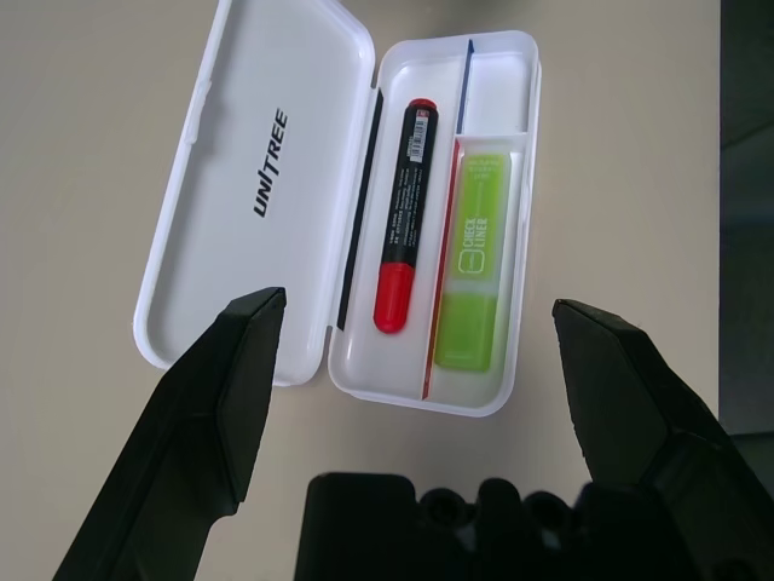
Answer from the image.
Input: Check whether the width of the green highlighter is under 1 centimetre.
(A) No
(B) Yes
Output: (A) No
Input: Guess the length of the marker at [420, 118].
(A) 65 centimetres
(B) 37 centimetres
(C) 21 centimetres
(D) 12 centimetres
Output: (D) 12 centimetres
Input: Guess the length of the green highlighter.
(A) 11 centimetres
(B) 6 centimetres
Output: (A) 11 centimetres
